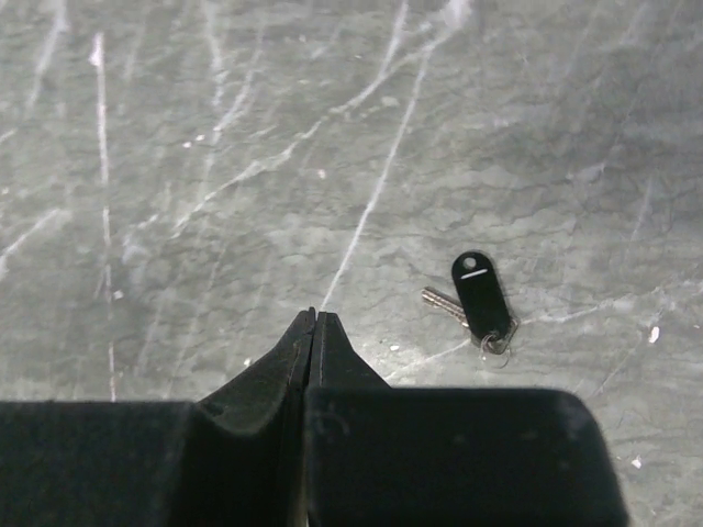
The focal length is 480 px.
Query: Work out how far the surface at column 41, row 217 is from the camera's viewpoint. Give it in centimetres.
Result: around 34.8 cm
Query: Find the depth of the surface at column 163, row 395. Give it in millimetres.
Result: around 337 mm
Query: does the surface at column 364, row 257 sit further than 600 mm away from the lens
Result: no
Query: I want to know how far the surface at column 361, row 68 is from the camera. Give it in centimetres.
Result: around 25.6 cm
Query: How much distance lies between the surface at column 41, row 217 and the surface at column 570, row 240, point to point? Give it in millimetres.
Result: around 359 mm
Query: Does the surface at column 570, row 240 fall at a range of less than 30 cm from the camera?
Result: yes
